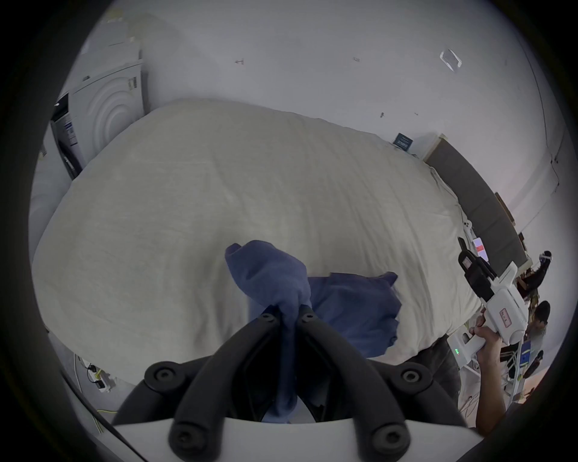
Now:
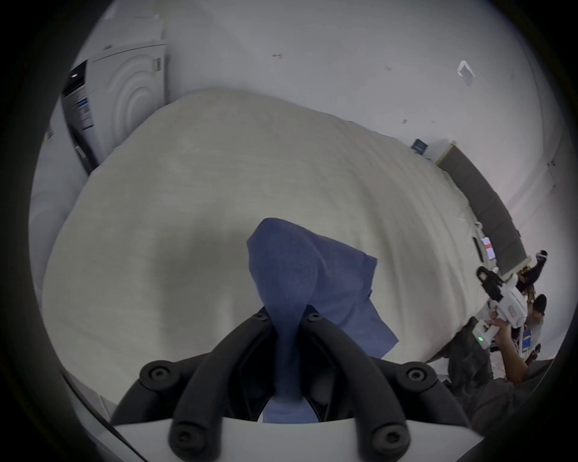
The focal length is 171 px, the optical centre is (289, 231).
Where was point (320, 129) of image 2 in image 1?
[262, 127]
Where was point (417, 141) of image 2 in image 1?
[400, 135]
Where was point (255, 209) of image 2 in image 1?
[150, 203]
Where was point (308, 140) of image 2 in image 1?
[236, 139]
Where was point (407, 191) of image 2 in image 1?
[353, 182]
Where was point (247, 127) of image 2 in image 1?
[184, 134]
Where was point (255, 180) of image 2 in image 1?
[161, 181]
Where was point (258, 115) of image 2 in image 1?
[203, 122]
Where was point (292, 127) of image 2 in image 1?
[229, 128]
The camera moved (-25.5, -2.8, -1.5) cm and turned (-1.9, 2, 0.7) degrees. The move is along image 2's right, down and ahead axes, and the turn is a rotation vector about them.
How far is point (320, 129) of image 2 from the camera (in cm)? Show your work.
In image 1: (262, 127)
Lens distortion: too large to triangulate
Depth ~ 59.0 cm
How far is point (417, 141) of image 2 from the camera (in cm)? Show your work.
In image 1: (400, 135)
Lens distortion: too large to triangulate
Depth ~ 103.2 cm
